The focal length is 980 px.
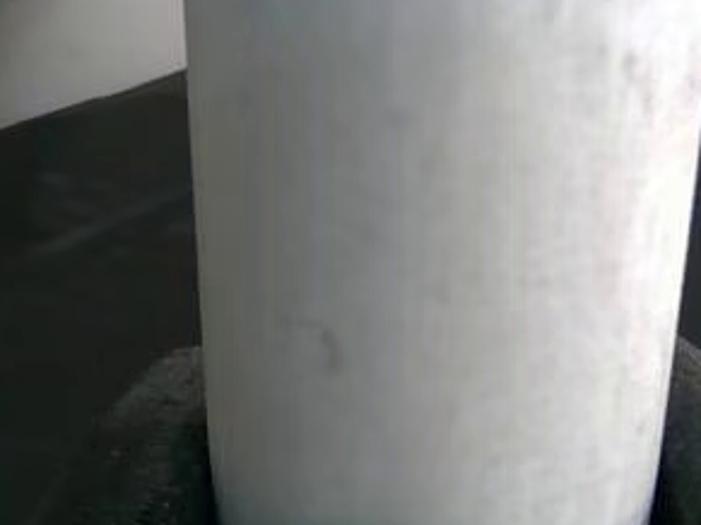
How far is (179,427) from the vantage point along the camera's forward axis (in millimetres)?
74

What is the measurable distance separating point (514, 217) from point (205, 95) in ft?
0.071

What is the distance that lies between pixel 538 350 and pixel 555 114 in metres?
0.014

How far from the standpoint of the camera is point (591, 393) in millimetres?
61

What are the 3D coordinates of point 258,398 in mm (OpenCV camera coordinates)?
(-6, 9, 64)

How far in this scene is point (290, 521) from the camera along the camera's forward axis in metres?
0.065

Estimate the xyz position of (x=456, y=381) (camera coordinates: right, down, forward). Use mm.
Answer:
(6, 7, 58)

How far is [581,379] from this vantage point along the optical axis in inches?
2.39

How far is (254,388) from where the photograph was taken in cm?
6.4

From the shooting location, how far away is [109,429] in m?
0.075

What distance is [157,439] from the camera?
2.86 inches

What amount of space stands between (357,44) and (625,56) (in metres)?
0.016

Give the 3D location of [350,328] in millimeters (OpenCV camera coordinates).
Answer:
(0, 4, 59)

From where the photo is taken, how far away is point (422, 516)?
61 mm

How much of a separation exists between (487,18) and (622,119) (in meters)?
0.010

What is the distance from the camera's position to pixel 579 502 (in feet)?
0.208

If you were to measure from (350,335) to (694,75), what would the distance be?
27 mm
